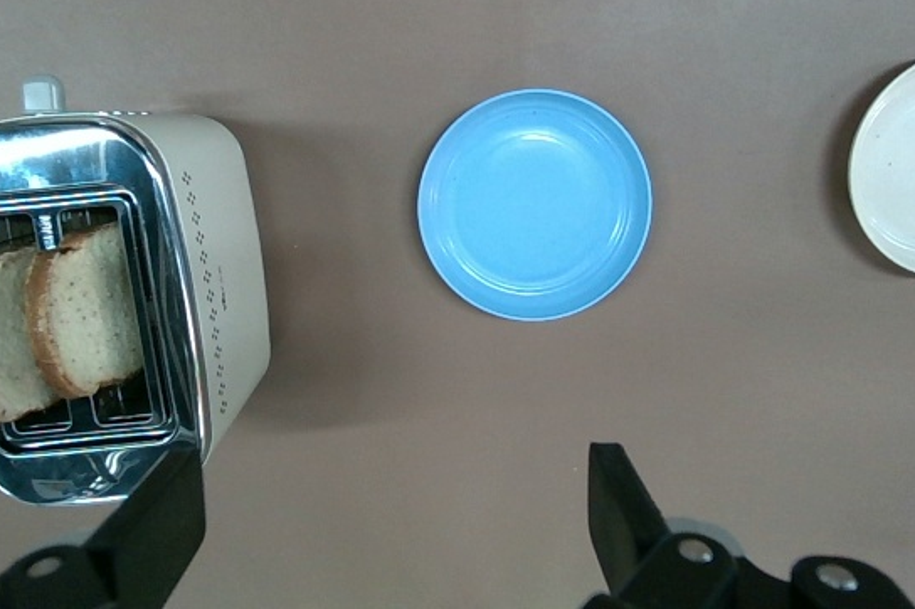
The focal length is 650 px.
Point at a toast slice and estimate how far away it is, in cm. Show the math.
Pixel: (78, 296)
Endpoints: (67, 236), (94, 392)
Size in pixels = √((94 - 67)² + (392 - 236)²) = 158 px
True size ≈ 9.5 cm
Depth = focal length × true size / size in pixels = 650 × 9.5 / 158 = 39.1 cm
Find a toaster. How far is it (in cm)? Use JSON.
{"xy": [49, 172], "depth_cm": 38.3}
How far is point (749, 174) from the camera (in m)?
0.574
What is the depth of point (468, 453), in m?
0.608
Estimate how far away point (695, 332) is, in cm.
59.5
